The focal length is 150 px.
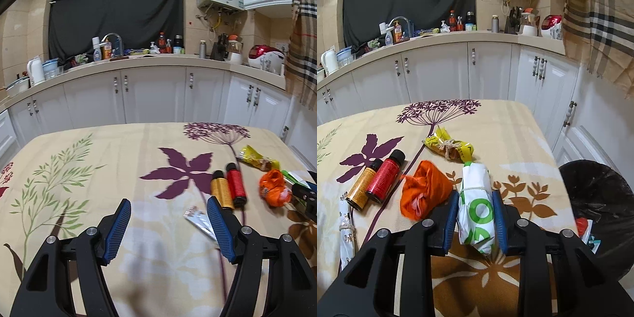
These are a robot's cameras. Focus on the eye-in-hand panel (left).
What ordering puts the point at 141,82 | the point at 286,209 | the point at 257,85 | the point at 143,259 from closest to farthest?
the point at 143,259 → the point at 286,209 → the point at 257,85 → the point at 141,82

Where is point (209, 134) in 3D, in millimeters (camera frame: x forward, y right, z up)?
(312, 111, 54)

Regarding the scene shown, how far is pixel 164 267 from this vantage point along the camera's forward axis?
0.118 m

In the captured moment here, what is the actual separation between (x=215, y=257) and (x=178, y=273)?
0.042 m

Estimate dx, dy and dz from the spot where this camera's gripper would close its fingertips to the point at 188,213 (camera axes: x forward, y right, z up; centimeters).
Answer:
(3.7, 2.6, -2.6)

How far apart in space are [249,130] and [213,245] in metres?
0.311

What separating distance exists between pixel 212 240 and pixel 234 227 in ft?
0.263

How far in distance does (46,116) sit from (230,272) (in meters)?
1.345

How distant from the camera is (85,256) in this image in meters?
0.054

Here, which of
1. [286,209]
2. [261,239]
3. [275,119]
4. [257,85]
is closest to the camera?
[261,239]

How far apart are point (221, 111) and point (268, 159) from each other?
3.283 feet

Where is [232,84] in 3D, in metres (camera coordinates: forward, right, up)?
(0.888, 0.529, 0.545)

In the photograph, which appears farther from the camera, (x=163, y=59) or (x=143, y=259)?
(x=163, y=59)

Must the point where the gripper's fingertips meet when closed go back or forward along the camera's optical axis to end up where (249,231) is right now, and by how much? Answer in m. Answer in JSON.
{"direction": "back", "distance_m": 0.064}

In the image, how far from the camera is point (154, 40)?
3.787ft

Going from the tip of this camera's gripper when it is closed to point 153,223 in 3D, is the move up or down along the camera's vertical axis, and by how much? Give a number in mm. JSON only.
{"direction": "down", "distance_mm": 35}

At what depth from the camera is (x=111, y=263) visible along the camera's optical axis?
0.120m

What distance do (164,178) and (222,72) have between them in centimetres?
103.3

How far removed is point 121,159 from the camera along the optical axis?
10.01 inches

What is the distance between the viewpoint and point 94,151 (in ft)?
0.915

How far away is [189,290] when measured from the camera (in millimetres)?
96

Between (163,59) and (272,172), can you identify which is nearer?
(272,172)

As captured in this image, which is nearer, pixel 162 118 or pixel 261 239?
pixel 261 239

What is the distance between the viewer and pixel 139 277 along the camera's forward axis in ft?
0.361

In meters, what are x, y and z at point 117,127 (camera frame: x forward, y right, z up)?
(0.354, -0.103, 0.075)

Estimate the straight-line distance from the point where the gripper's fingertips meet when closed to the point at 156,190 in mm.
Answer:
70

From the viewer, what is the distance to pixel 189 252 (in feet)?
0.424
